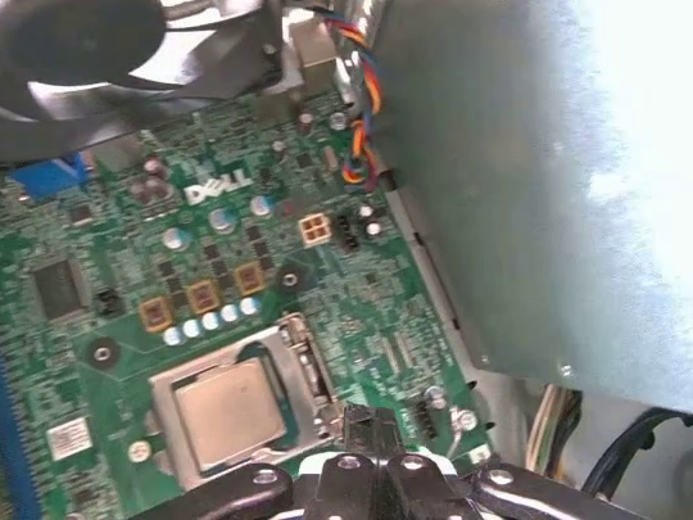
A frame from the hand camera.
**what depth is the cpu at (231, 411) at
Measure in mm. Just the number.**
184

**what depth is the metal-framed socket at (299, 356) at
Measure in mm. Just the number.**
191

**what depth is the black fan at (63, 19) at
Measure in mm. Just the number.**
104

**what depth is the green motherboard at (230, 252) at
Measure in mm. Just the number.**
203

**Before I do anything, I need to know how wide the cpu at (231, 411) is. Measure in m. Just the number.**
0.034

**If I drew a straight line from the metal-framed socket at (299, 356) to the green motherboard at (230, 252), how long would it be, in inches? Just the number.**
1.9

